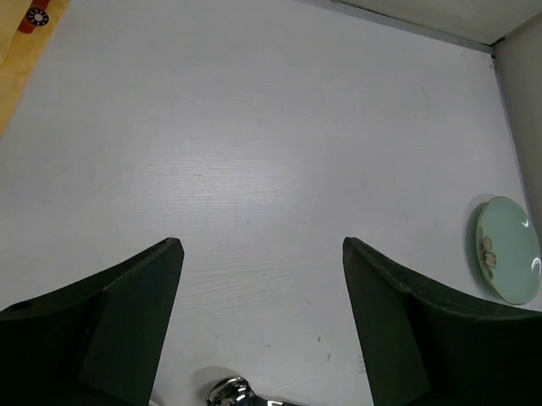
Query: How far are the fingers' ends from the yellow cloth placemat at (25,46)?
A: 1463 millimetres B: 339 millimetres C: 705 millimetres D: 163 millimetres
Result: B
